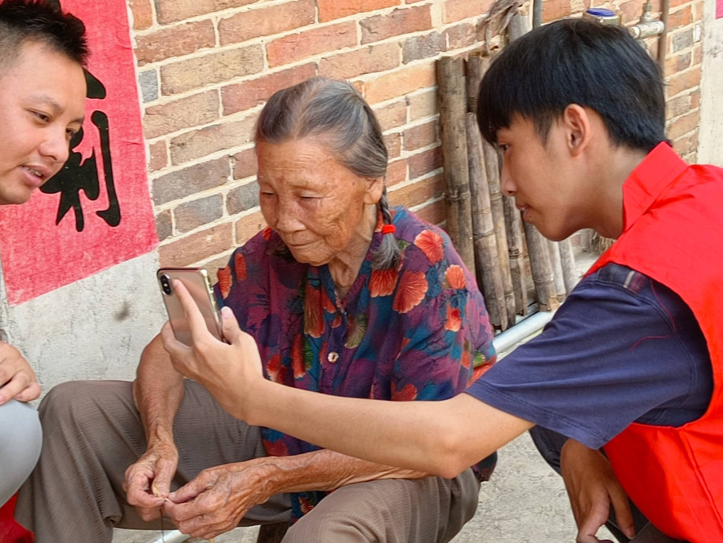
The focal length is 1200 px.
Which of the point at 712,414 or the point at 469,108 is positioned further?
the point at 469,108

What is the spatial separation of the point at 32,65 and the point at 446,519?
1.19 metres

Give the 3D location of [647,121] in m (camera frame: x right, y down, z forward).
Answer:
(0.47, -0.25, 1.97)

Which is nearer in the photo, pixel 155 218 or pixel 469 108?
pixel 155 218

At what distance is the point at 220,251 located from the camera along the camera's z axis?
335 cm

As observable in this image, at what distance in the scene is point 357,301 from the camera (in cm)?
242

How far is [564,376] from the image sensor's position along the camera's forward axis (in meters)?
1.82

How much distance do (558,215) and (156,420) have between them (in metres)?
0.91

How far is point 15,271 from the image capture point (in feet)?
9.24

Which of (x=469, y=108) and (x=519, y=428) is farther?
(x=469, y=108)

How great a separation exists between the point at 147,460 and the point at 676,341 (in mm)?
1067

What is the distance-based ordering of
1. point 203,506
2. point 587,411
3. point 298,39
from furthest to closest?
point 298,39
point 203,506
point 587,411

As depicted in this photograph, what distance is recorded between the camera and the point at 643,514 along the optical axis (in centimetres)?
227

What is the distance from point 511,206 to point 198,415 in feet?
6.42

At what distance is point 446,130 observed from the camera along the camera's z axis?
3943 mm

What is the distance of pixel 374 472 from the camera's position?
2292 mm

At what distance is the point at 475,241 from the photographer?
405cm

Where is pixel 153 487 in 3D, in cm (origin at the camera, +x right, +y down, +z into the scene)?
(-39, 41, 230)

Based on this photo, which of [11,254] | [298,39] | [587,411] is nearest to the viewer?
[587,411]

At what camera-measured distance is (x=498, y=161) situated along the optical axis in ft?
13.3

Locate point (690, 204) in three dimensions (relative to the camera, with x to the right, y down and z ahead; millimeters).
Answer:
(516, -105, 1865)

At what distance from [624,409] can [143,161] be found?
1648mm

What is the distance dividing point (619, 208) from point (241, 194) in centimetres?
159
